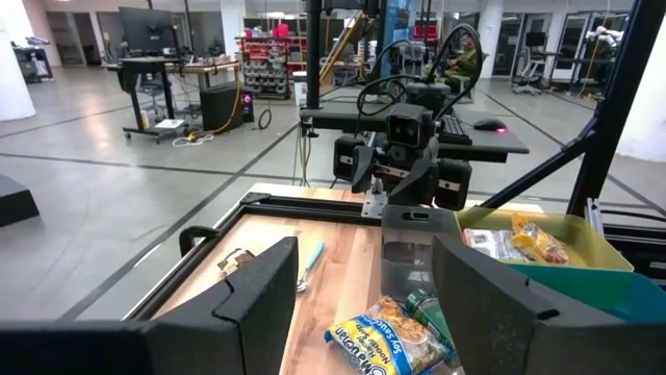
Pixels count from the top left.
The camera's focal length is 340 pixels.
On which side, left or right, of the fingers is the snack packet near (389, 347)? right
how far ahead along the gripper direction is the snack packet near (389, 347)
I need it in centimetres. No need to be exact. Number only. 23
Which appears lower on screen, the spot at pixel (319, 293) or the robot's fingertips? the spot at pixel (319, 293)
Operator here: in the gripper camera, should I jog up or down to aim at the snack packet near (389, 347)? down
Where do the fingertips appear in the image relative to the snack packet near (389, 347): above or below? above
